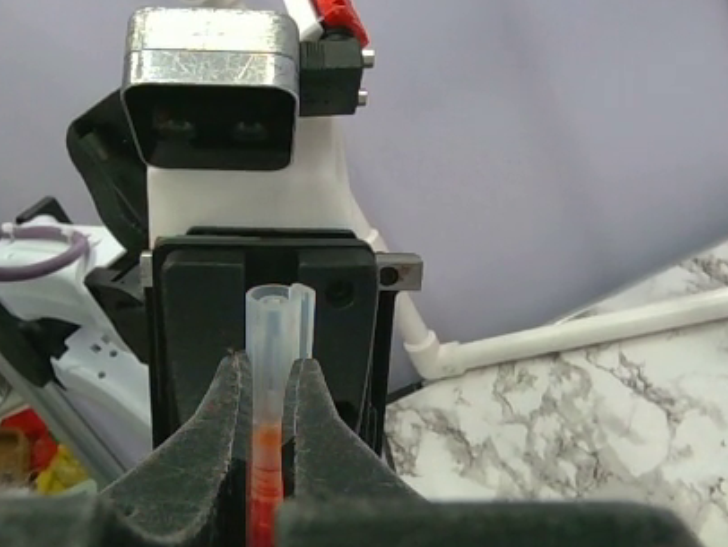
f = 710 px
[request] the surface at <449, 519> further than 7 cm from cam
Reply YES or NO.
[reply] NO.
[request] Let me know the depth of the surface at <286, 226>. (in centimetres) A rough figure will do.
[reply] Approx. 20 cm.
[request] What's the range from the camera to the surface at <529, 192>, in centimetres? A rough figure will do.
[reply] Approx. 72 cm.
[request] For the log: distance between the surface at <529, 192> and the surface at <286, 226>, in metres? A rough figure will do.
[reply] Approx. 0.55 m.
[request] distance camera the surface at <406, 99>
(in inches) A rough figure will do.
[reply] Approx. 26 in.
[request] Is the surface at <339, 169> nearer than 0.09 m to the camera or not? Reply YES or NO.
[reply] NO.
